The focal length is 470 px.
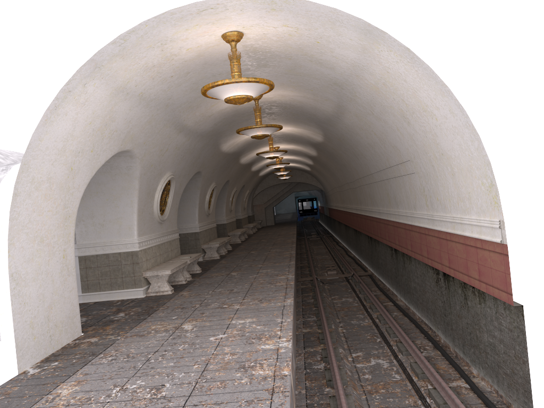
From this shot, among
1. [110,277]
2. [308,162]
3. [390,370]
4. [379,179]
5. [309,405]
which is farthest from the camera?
[308,162]

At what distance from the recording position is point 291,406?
419cm

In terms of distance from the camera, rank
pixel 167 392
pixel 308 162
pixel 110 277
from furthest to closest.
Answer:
1. pixel 308 162
2. pixel 110 277
3. pixel 167 392

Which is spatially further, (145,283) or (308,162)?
(308,162)

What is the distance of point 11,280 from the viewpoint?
5452mm

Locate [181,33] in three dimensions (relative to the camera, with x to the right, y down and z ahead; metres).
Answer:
(-1.15, -2.17, 6.01)

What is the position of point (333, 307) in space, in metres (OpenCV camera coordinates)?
(1.57, 2.65, 12.04)

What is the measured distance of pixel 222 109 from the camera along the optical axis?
10570 mm

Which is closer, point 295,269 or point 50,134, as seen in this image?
point 50,134

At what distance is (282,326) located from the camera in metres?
6.33

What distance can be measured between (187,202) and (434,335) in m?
9.45

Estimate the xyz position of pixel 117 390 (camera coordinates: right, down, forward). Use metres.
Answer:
(-1.51, 1.82, 4.60)

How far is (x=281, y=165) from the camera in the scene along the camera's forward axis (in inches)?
767

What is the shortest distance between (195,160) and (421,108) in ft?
25.9

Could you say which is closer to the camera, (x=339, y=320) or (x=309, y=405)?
(x=309, y=405)

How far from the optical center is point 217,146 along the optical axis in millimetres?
13891

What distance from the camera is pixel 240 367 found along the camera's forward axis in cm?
488

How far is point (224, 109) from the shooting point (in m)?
10.6

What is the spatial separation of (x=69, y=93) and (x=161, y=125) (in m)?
3.30

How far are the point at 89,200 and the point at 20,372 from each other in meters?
4.74

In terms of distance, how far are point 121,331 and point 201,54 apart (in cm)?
425

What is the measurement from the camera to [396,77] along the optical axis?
6.14m

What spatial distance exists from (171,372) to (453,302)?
4712 millimetres
